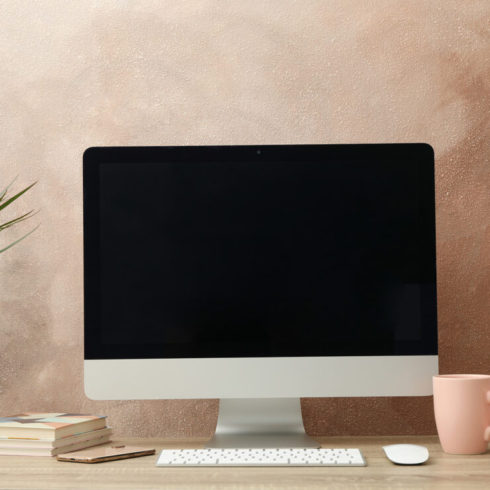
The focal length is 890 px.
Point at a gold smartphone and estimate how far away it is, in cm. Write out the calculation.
Location: (104, 454)
Opposite edges: (56, 457), (154, 450)
Apparent span = √((154 - 56)² + (457 - 450)²) = 98 px
True span ≈ 13.8 cm
Depth = focal length · true span / apparent span = 890 · 13.8 / 98 = 125.3 cm
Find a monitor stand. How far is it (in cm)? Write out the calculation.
Location: (260, 424)
Opposite edges: (216, 424), (302, 426)
Apparent span = √((302 - 216)² + (426 - 424)²) = 86 px
True span ≈ 13.1 cm
Depth = focal length · true span / apparent span = 890 · 13.1 / 86 = 135.6 cm
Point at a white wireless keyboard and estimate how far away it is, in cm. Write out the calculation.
Location: (260, 457)
Opposite edges: (159, 457), (363, 459)
Apparent span = √((363 - 159)² + (459 - 457)²) = 204 px
True span ≈ 27.8 cm
Depth = focal length · true span / apparent span = 890 · 27.8 / 204 = 121.3 cm
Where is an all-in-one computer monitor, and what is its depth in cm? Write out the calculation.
Location: (258, 279)
Opposite edges: (86, 281), (433, 276)
Apparent span = √((433 - 86)² + (281 - 276)²) = 347 px
True span ≈ 51.8 cm
Depth = focal length · true span / apparent span = 890 · 51.8 / 347 = 132.9 cm
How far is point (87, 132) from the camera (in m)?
1.573
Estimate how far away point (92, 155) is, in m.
1.332
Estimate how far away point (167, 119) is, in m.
1.566
